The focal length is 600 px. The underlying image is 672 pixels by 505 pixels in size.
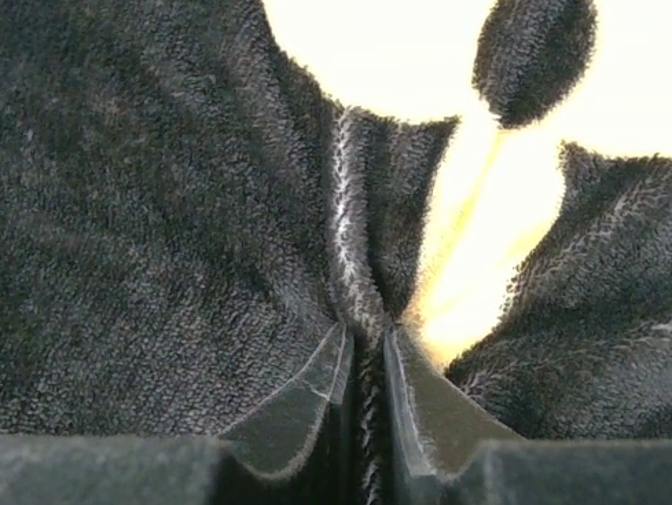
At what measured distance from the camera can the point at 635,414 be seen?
0.392ft

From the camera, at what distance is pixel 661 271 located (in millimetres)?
125

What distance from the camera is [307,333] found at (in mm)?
132

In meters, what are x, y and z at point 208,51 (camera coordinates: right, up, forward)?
(-0.031, 0.049, 0.150)

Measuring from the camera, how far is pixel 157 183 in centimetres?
14.2

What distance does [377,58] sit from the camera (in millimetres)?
146

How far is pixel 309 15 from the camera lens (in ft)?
0.496

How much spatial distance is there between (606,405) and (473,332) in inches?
1.23

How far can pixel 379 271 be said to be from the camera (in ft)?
0.434

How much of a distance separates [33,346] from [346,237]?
0.076 m

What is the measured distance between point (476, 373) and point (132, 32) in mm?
113

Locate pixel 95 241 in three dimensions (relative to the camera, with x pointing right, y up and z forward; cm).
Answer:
(-5.5, 0.2, 14.0)

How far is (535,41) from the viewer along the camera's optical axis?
5.36 inches

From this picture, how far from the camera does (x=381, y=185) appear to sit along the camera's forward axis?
138mm

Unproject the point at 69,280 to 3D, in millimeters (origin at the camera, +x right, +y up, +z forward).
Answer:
(-60, -6, 139)

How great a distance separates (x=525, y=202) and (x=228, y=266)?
69 mm

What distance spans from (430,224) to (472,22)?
0.163 ft
